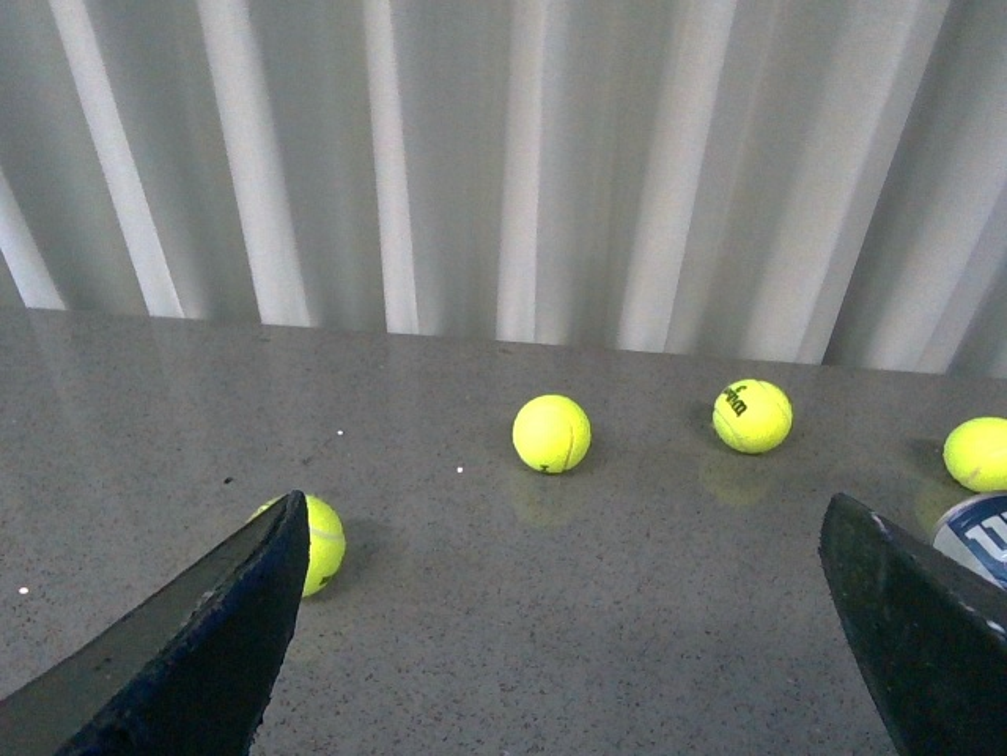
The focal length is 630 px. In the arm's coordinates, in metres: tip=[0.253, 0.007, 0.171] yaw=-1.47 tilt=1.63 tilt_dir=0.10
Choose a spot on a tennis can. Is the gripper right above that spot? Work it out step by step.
Tennis can: at (979, 534)
Where the gripper would land: below the picture
Gap right in the picture ≈ 0.289 m
Gap up in the picture ≈ 0.217 m
Picture right, in the arm's axes = (cos(yaw), sin(yaw)) = (cos(-1.47), sin(-1.47)) = (0.101, -0.995)
Picture up, in the arm's axes = (-sin(yaw), cos(yaw)) = (0.995, 0.101)
Move = gap right × picture right + gap up × picture up = 0.289 × (0.101, -0.995) + 0.217 × (0.995, 0.101) = (0.245, -0.266) m
Target = tip + move = (0.253, 0.007) + (0.245, -0.266) = (0.498, -0.259) m
Distance to move = √(0.245² + (-0.266)²) = 0.362 m
Lined up (within 0.02 m)? 0.362 ≥ 0.02, so no
